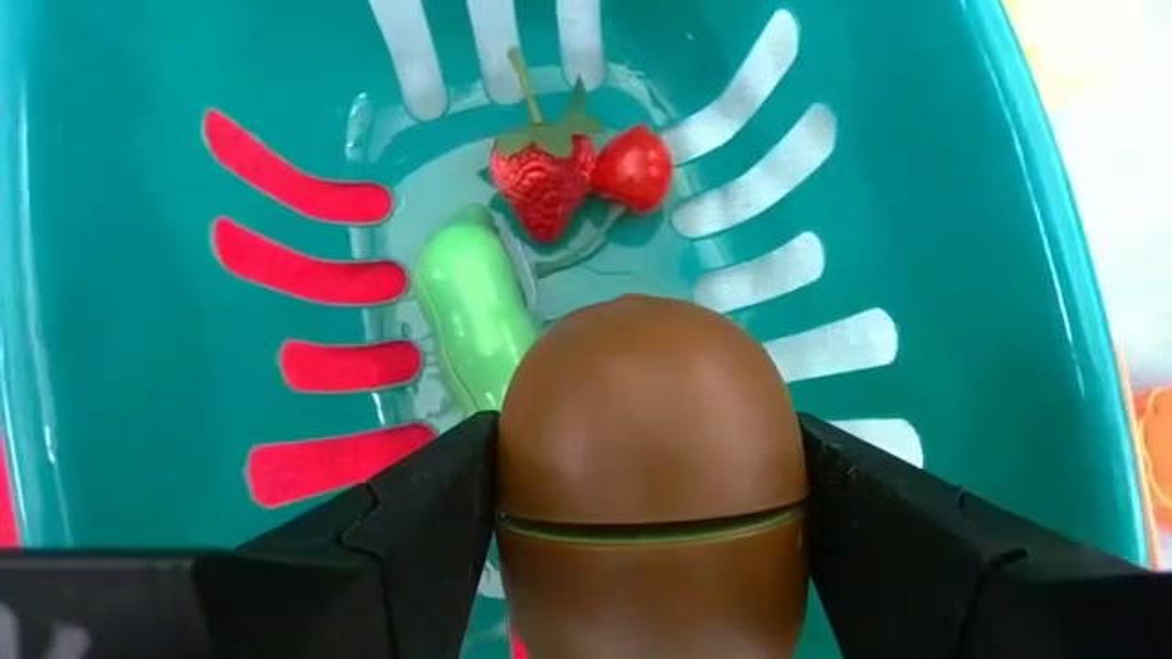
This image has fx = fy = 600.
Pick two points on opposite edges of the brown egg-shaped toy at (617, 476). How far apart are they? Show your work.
True size ≈ 4.6 cm
Edge pixels: (499, 476), (804, 476)
Apparent size = 804 − 499 = 305 px
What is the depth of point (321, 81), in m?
0.17
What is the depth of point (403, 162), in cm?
18.4
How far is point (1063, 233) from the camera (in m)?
0.10
